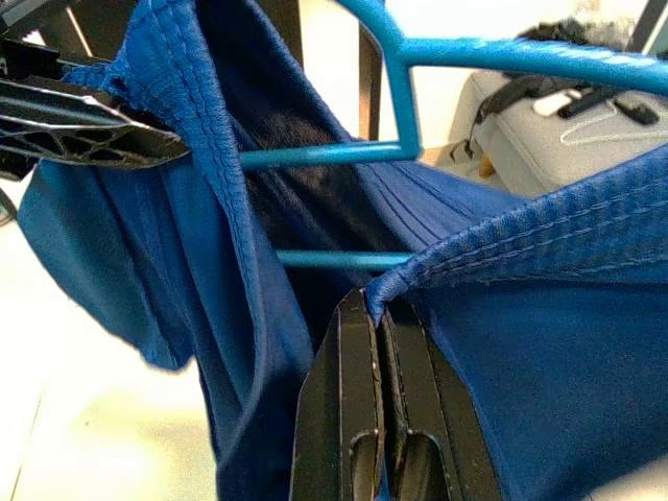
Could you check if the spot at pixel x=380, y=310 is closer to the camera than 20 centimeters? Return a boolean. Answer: True
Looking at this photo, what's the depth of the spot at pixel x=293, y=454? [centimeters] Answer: 6.7 centimeters
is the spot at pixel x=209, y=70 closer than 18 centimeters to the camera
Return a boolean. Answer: True
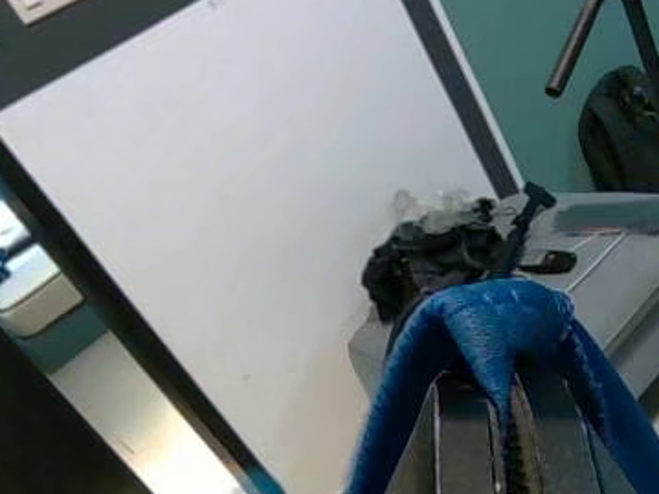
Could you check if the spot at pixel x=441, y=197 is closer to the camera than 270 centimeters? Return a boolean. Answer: True
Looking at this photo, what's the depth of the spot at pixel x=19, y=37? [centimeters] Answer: 110.1 centimeters
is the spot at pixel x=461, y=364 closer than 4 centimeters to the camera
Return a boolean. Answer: False
